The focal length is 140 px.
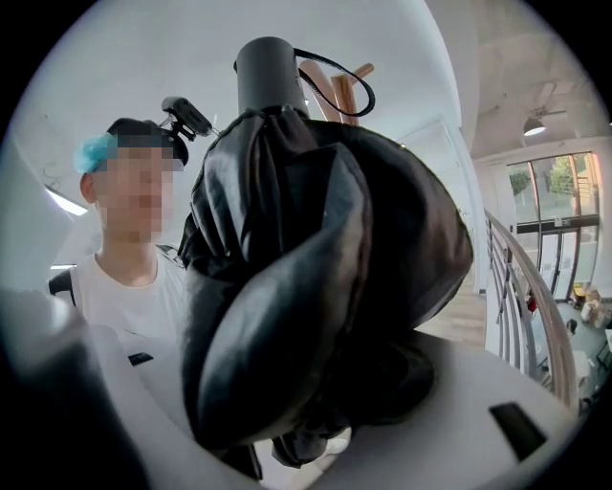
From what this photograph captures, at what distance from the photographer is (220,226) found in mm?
104

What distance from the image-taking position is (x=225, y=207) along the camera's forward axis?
0.339 feet

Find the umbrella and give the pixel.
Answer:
(316, 269)
